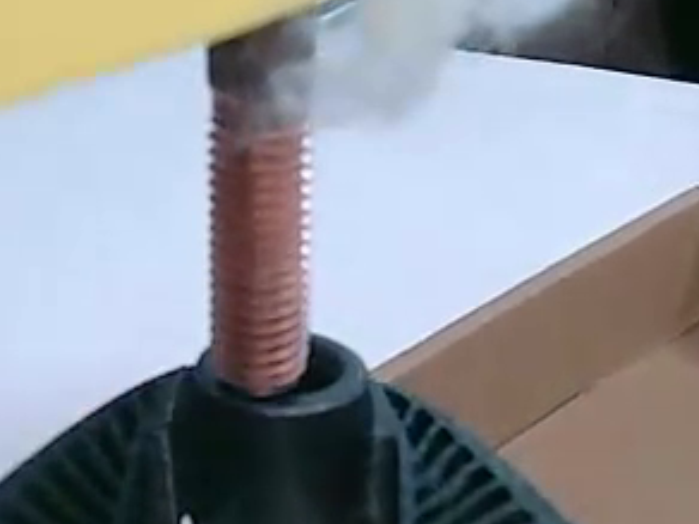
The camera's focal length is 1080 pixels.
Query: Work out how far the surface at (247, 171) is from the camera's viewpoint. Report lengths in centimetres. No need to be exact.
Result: 11
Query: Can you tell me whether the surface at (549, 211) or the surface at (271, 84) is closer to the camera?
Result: surface at (271, 84)
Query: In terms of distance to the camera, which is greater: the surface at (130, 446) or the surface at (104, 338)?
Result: surface at (104, 338)
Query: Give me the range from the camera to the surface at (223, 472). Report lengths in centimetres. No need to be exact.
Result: 12
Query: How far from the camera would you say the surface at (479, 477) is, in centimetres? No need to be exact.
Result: 11
